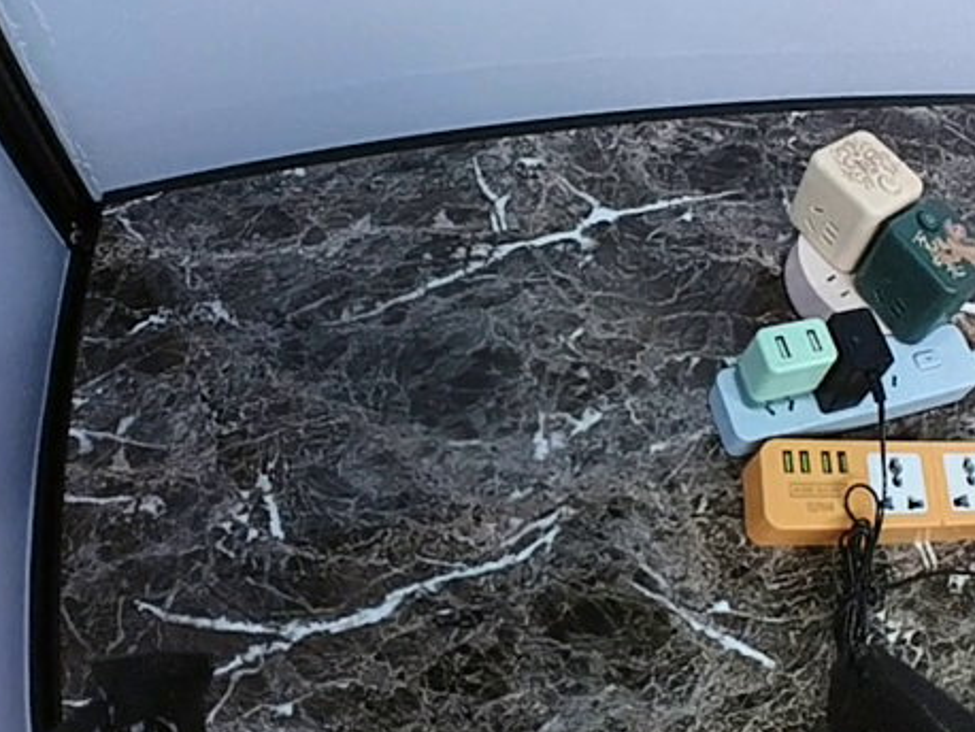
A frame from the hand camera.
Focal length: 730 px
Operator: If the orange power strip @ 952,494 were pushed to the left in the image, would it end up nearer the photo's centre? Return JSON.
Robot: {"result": "yes"}
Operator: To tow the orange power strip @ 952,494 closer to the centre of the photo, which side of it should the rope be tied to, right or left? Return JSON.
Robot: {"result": "left"}
